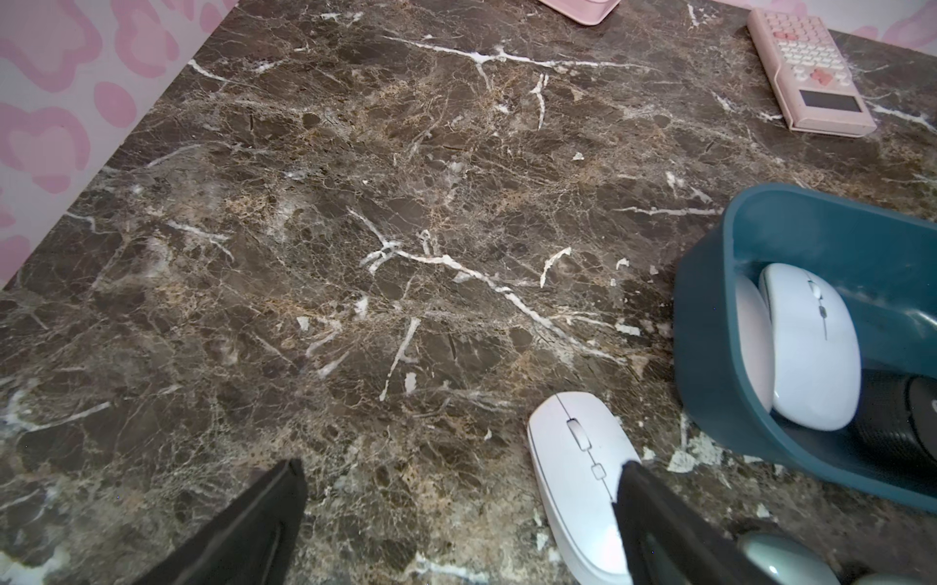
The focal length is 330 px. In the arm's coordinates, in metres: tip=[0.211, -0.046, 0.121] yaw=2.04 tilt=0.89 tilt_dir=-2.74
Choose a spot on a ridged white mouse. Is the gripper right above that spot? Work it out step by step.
Ridged white mouse: pixel (577, 476)
Where the gripper would land: (441, 461)
Gap right in the image ≈ 0.072 m
Gap up in the image ≈ -0.006 m
Image right, in the arm's axes = (cos(yaw), sin(yaw)) = (cos(2.04), sin(2.04)) = (-0.452, 0.892)
Image up, in the arm's axes = (-sin(yaw), cos(yaw)) = (-0.892, -0.452)
Move = gap right × image right + gap up × image up = 0.072 × (-0.452, 0.892) + (-0.006) × (-0.892, -0.452) = (-0.027, 0.067) m
Goal = tip + move = (0.211, -0.046) + (-0.027, 0.067) = (0.184, 0.021) m
Length of the move = √((-0.027)² + 0.067²) = 0.072 m
Lined up (within 0.02 m)? 0.072 ≥ 0.02, so no
